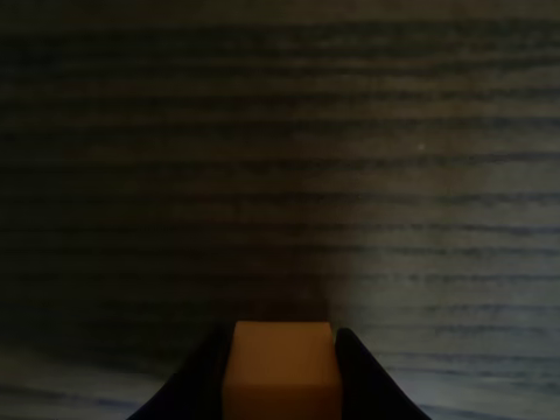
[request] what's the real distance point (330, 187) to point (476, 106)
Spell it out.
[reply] four centimetres
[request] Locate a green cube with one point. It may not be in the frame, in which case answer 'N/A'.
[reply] N/A
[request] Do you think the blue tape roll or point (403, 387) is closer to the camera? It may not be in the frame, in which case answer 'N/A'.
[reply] N/A
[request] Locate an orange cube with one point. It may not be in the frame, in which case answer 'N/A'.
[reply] (277, 368)
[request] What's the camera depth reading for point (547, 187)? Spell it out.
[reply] ten centimetres
